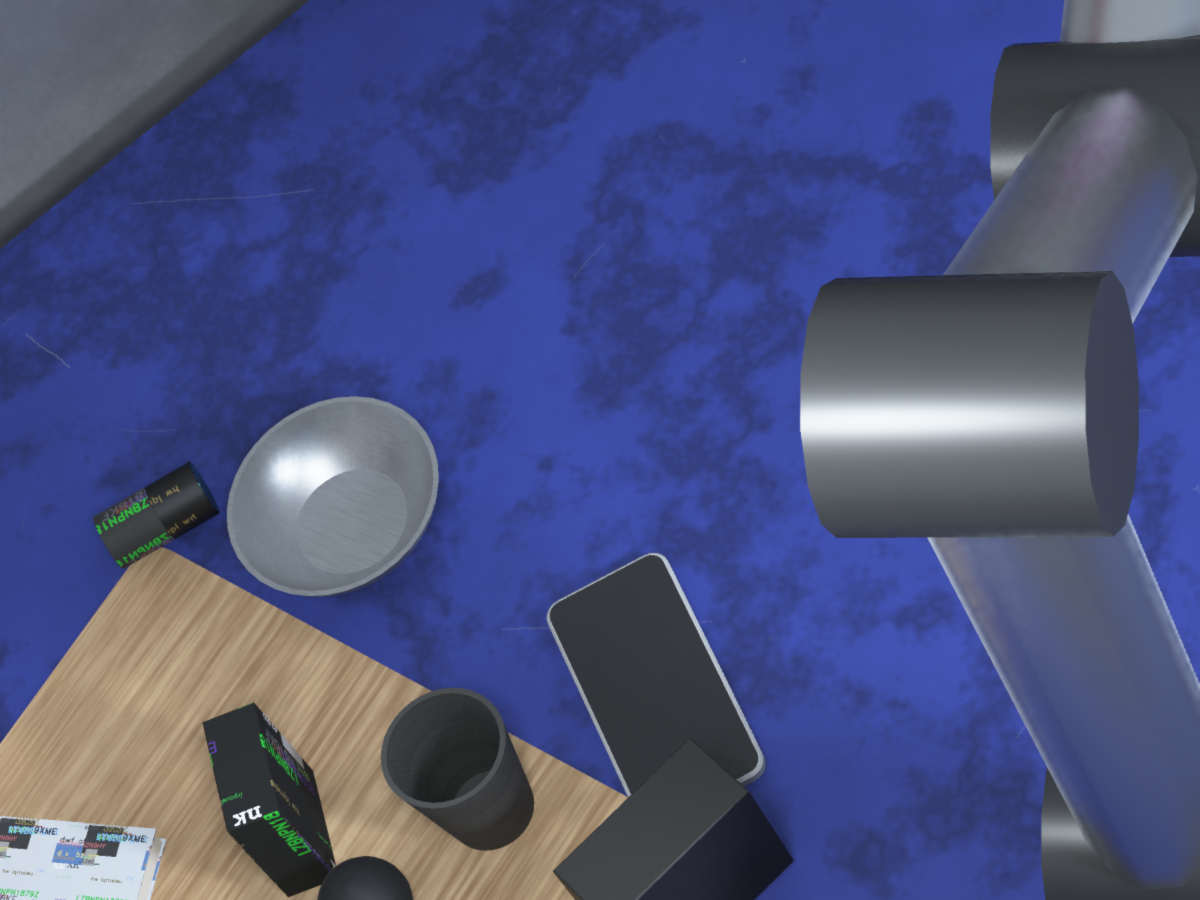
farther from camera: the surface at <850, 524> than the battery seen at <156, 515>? No
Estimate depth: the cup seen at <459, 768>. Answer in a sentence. The range from the camera to the cup seen at <459, 768> is 2.02 meters.
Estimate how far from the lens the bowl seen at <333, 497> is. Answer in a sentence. The range from the camera to the bowl seen at <333, 497> is 2.14 meters.
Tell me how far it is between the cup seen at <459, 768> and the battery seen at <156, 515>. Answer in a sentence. Going straight from the cup seen at <459, 768> to the battery seen at <156, 515> covers 0.24 meters.
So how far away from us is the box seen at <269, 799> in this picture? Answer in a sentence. Along the camera's viewing axis, the box seen at <269, 799> is 1.96 meters out.
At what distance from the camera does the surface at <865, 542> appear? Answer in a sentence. The distance from the camera to the surface at <865, 542> comes out to 2.04 meters.
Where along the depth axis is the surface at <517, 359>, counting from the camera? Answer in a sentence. The camera depth at the surface at <517, 359> is 2.16 meters.
